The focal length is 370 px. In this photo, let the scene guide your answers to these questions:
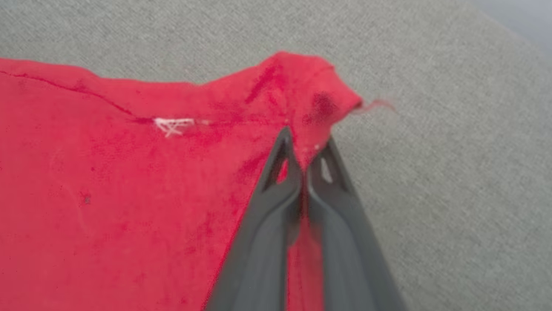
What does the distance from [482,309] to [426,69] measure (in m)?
0.153

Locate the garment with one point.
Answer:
(302, 97)

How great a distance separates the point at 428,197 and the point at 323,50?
118mm

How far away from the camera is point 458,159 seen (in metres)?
0.225

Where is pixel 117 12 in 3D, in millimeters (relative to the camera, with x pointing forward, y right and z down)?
(247, -110, -99)

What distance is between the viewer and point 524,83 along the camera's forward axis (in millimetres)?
248

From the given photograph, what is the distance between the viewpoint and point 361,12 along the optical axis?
10.15 inches

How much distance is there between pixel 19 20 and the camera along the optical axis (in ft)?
0.800

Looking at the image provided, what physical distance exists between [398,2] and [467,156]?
128 mm

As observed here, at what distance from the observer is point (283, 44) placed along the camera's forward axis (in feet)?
0.800

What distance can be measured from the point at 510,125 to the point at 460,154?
47 mm

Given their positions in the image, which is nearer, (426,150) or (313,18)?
(426,150)

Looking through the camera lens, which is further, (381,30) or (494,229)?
(381,30)

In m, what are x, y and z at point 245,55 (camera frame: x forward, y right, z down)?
(0.240, -0.021, -0.068)

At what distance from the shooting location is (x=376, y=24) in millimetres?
255

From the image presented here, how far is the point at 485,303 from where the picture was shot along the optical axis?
20.1cm

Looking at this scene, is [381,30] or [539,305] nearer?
[539,305]

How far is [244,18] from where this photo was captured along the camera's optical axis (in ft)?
0.818
